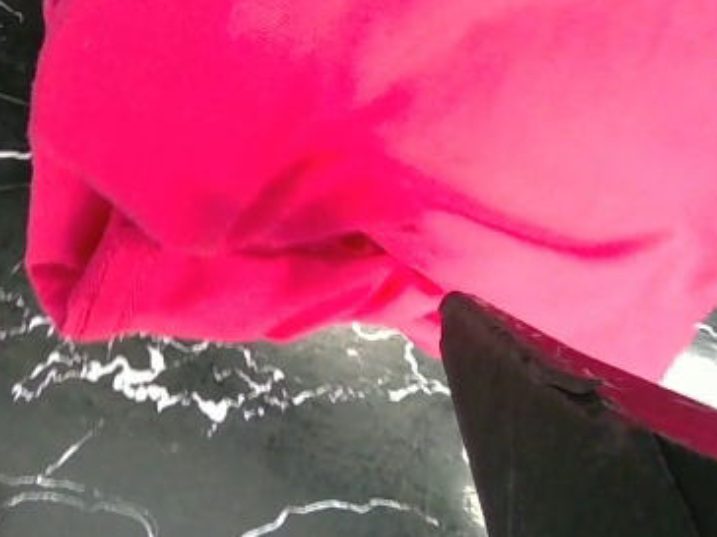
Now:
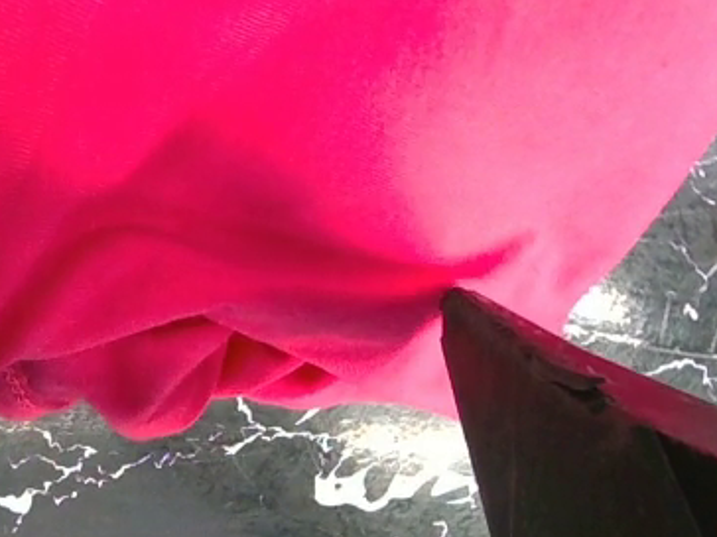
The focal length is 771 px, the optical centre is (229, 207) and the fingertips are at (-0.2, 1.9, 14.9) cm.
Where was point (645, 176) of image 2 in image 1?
out of view
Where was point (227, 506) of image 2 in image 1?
[385, 449]
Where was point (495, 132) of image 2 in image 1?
[645, 123]
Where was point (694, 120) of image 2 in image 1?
out of view
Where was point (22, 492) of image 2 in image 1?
[220, 401]
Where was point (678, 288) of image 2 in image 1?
out of view
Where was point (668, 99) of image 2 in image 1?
out of view
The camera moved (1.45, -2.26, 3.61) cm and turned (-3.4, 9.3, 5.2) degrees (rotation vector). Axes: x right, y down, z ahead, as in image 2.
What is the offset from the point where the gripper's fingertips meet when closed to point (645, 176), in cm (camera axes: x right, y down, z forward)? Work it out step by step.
Match in image 1: out of view, so can't triangulate
Estimated depth ~ 15.9 cm
Right of the camera = (x - centre x) * depth / focal length = (645 - 229) * 15.9 / 771 = 8.6 cm
Down from the camera = (y - centre y) * depth / focal length = (176 - 207) * 15.9 / 771 = -0.6 cm
From the fingertips = (right, down, depth) - fingertips = (8.6, -0.6, 15.9) - (-0.2, 1.9, 14.9) = (8.8, -2.5, 1.0) cm
Between the fingers? no
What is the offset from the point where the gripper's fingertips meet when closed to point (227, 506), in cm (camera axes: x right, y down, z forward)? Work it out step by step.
Match in image 1: (385, 449)
Lens distortion: small
Corrected for the turn = (385, 449) rotated by (3.4, -9.3, -5.2) degrees = (275, 386)
Shift in y = 386 - 506 = -120 px
Pixels from centre = 386 - 207 = 179 px
Depth = (focal length * move down - pixels from centre * move ahead) / shift = (771 * (-2.26) - 179 * 3.61) / (-120) = (-1742.46 - 646.19) / (-120) = -2388.65 / (-120) = 19.9 cm
Right of the camera = (x - centre x) * depth / focal length = (227 - 229) * 19.9 / 771 = -0.1 cm
Down from the camera = (y - centre y) * depth / focal length = (506 - 207) * 19.9 / 771 = 7.7 cm
From the fingertips = (right, down, depth) - fingertips = (-0.1, 7.7, 19.9) - (-0.2, 1.9, 14.9) = (0.1, 5.8, 5.0) cm
Between the fingers? no
